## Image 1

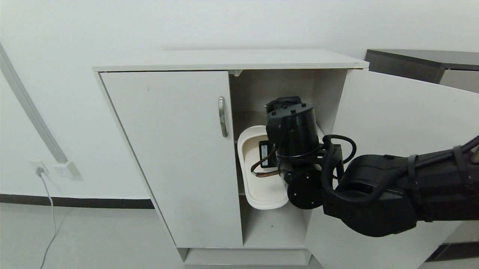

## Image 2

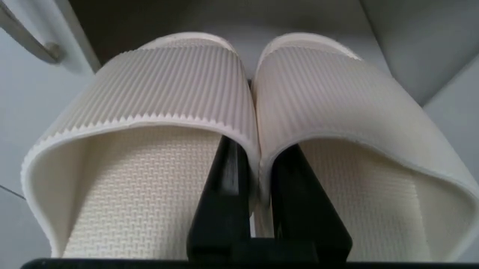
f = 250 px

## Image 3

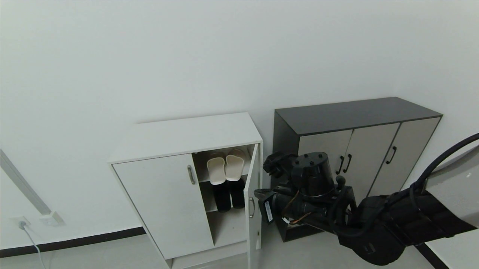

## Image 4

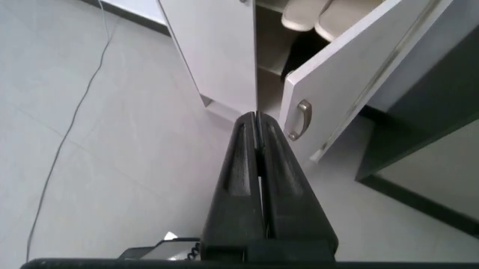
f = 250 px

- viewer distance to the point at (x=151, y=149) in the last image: 1.151 metres
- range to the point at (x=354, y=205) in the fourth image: 0.956 metres
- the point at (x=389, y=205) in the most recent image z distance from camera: 0.951 metres
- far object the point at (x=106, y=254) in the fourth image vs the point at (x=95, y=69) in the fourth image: the point at (x=95, y=69) in the fourth image
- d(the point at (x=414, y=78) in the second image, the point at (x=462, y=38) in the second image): 0.077 metres
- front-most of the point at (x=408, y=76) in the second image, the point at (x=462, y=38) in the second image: the point at (x=462, y=38) in the second image
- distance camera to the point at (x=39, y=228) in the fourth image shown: 1.127 metres
